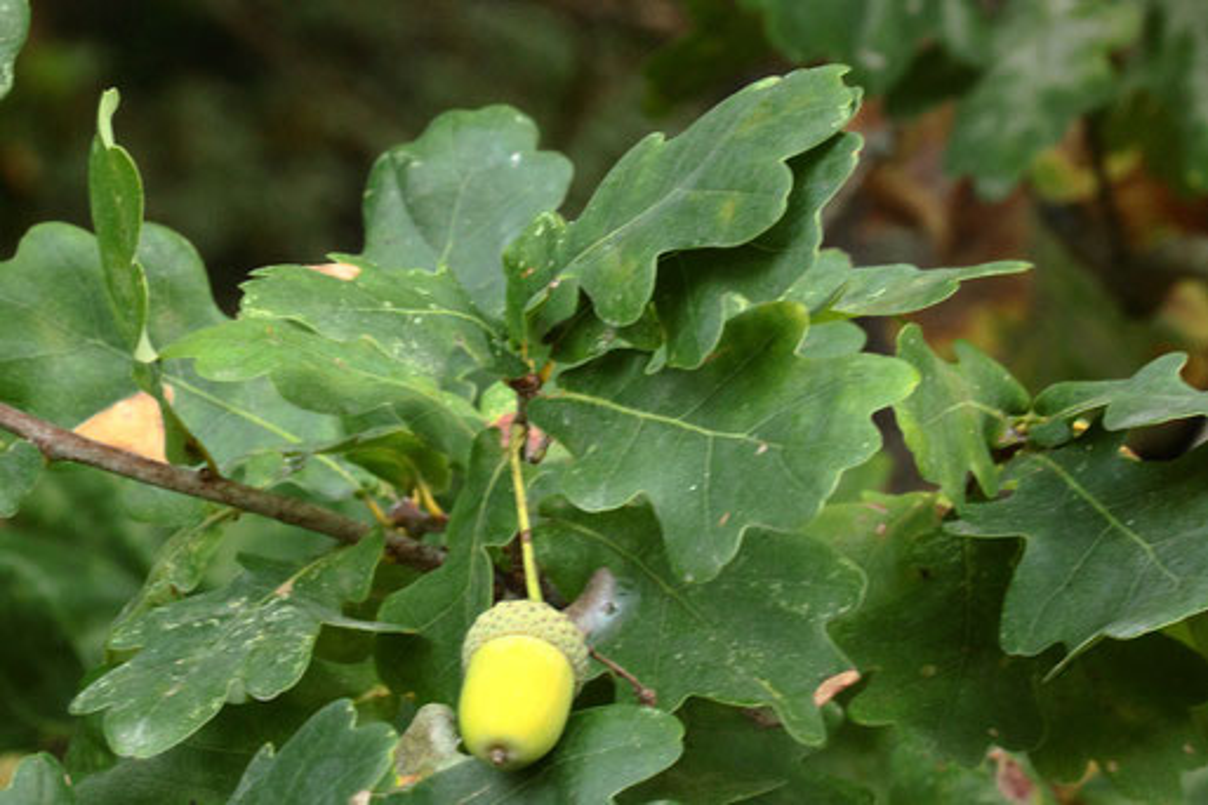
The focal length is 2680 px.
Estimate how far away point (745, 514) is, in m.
0.409
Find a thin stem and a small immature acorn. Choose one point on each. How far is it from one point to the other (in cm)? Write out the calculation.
Thin stem: at (523, 509), depth ~ 43.6 cm
Small immature acorn: at (519, 681), depth ~ 39.4 cm
Gap across the image ~ 2.4 cm
Depth gap = 43.6 - 39.4 = 4.2 cm
Straight-line distance = sqrt(gap across the image**2 + depth gap**2) = sqrt(2.4**2 + 4.2**2) = 4.8 cm
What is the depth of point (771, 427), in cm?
41.4
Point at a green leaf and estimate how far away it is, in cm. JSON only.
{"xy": [719, 434], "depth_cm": 42.1}
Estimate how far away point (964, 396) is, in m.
0.459
